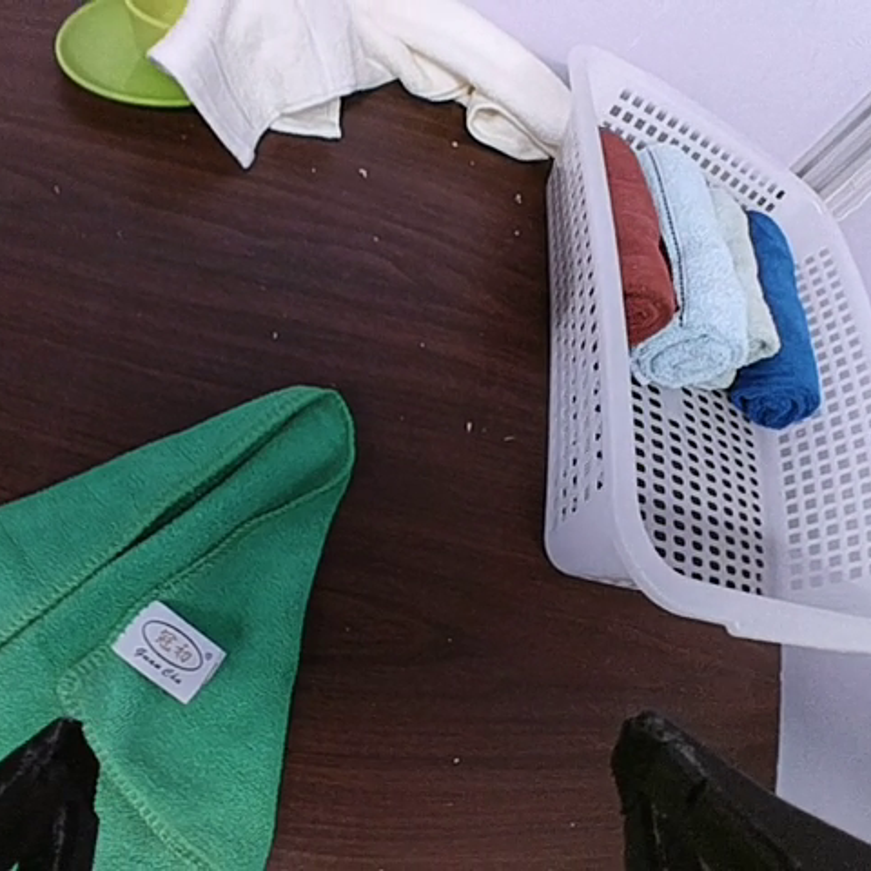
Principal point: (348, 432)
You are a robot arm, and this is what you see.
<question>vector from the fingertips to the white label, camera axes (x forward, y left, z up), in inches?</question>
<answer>(4.2, 2.5, -0.9)</answer>
